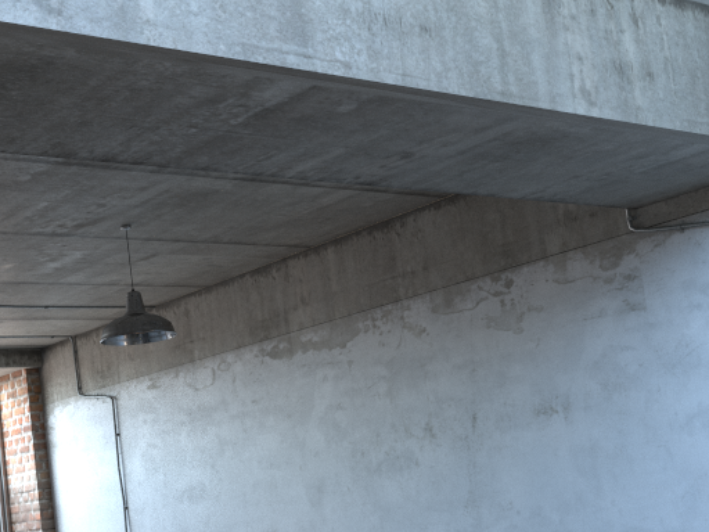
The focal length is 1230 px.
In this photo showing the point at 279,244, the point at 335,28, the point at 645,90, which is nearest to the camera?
the point at 335,28

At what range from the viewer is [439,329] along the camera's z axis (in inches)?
335

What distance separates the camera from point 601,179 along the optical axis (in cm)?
655

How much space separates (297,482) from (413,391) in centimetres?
147

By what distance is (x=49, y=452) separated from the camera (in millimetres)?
12405

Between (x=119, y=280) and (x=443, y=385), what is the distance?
9.36 ft

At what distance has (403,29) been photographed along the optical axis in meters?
4.68

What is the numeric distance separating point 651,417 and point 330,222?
8.73 feet

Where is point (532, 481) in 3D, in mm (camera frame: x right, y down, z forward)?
(1127, 1373, 7897)

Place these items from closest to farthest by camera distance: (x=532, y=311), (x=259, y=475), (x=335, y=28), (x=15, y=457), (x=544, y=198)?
(x=335, y=28), (x=544, y=198), (x=532, y=311), (x=259, y=475), (x=15, y=457)

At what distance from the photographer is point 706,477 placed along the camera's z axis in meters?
7.03

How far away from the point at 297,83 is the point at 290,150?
81 centimetres

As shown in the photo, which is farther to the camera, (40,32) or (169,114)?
(169,114)

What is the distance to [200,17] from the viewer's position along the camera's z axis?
401 centimetres

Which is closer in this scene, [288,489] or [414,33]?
[414,33]

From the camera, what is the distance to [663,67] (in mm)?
5843

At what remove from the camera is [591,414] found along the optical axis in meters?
7.59

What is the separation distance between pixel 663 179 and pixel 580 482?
1.99 metres

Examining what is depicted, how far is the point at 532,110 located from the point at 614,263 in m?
2.59

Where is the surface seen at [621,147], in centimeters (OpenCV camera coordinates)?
(123, -54, 597)

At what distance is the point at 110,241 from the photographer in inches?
329

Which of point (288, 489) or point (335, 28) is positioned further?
point (288, 489)

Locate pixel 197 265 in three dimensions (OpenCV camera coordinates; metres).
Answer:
(-1.22, -0.01, 9.55)
